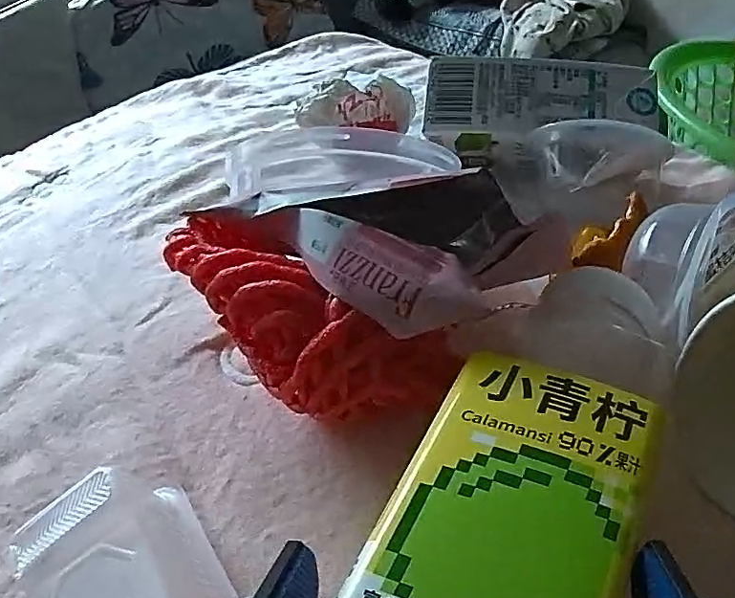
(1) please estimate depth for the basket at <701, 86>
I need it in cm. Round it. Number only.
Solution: 43
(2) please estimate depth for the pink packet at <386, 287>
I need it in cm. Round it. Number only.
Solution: 15
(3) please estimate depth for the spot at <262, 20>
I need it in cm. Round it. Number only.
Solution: 114
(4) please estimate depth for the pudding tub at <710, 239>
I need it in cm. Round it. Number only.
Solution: 16
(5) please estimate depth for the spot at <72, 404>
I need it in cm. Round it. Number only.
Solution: 21
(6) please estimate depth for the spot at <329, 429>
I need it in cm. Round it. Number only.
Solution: 19
